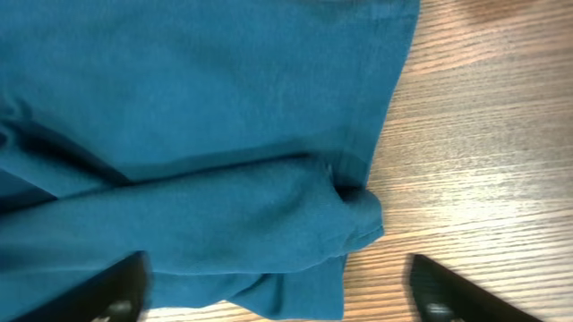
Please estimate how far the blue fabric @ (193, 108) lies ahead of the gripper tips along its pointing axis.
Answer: 0.128 meters.
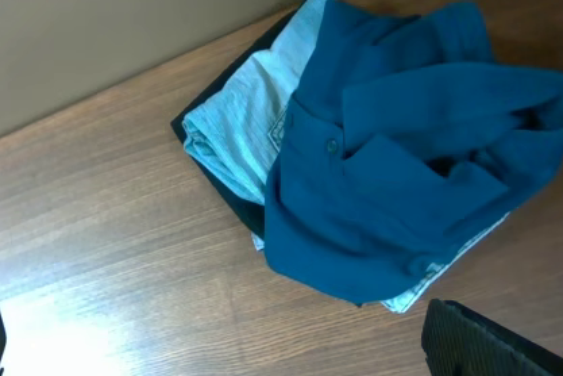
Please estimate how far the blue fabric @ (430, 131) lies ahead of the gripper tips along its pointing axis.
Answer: 0.232 meters.
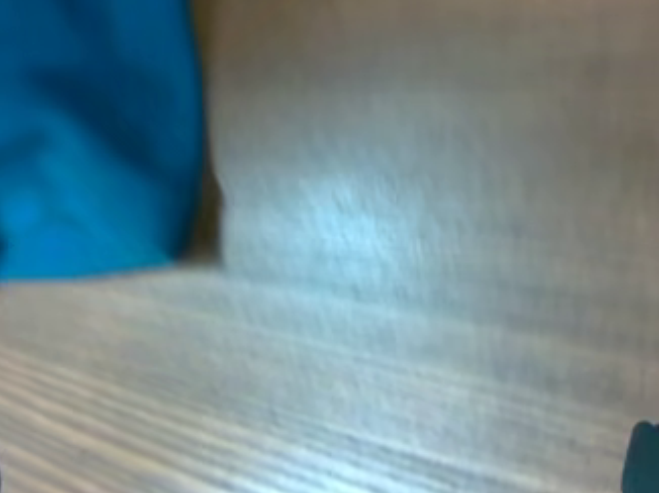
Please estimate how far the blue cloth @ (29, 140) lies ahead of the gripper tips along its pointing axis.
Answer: 0.196 meters.
